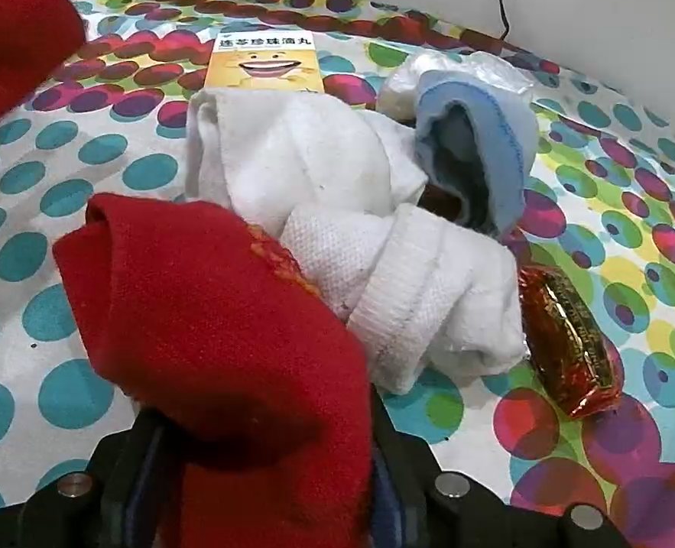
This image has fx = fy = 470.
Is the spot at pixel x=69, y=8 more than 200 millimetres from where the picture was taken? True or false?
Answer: False
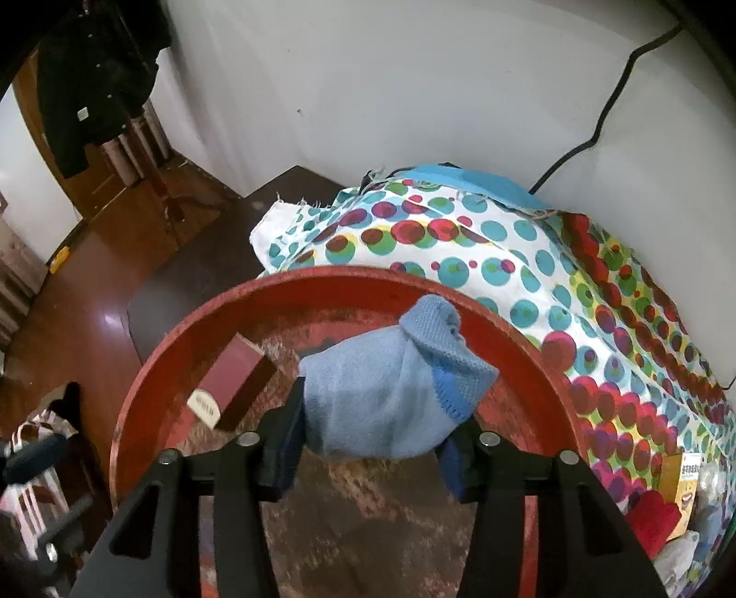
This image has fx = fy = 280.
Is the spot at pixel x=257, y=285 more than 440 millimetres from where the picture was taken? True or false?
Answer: False
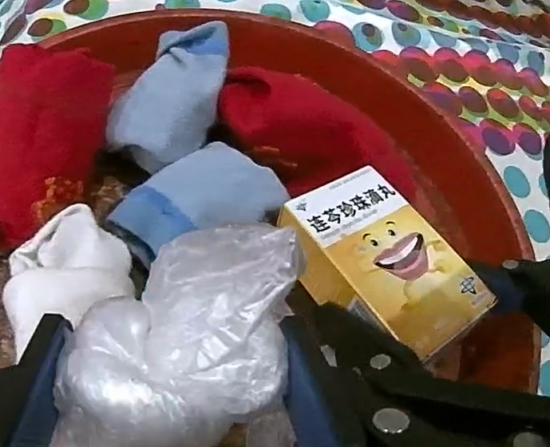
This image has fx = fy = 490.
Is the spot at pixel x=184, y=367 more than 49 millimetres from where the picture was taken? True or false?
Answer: True
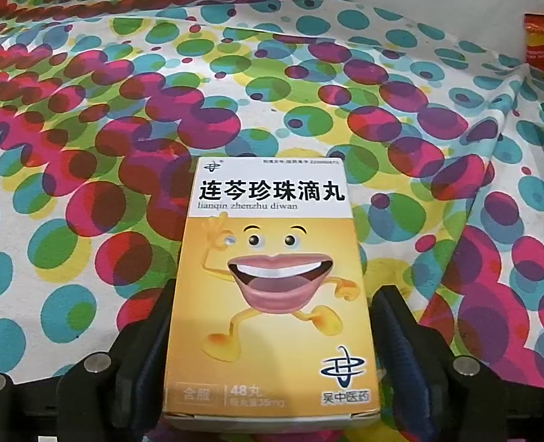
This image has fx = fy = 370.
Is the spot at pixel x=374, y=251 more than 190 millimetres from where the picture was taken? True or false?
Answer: False
